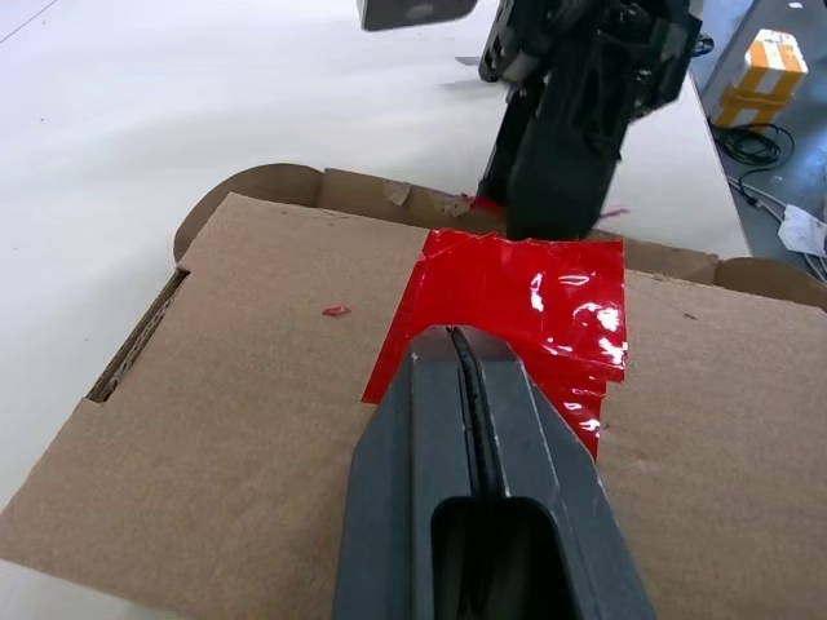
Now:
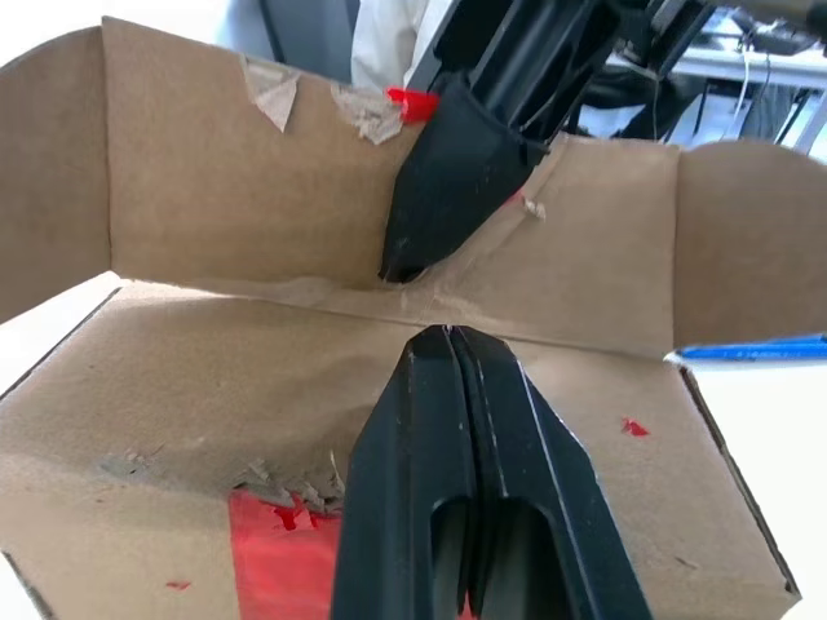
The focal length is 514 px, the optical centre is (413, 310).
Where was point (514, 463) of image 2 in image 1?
on the gripper
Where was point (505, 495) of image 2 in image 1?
on the gripper
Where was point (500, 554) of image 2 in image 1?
on the gripper
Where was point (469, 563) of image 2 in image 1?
on the gripper
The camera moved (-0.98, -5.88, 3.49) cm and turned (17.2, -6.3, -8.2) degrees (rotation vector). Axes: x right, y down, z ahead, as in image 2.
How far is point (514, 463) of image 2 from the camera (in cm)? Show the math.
Same point in image 1: it moves with the camera, so can't triangulate
Estimated depth: about 6.0 cm
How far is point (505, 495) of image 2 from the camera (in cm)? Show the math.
Same point in image 1: it moves with the camera, so can't triangulate
Estimated depth: about 5.7 cm
